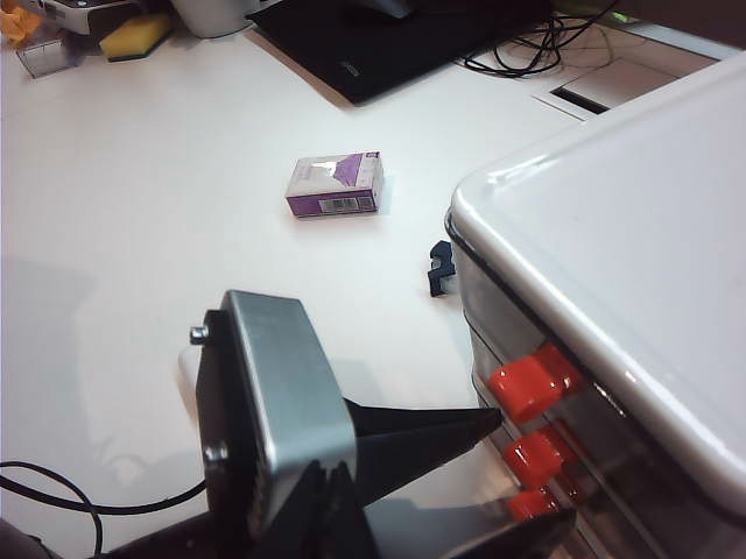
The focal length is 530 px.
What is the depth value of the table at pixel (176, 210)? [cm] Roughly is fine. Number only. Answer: 51
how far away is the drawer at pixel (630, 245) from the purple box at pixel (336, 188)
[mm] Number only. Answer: 309
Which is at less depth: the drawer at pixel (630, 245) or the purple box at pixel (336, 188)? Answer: drawer
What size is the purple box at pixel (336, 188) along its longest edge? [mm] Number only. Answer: 81
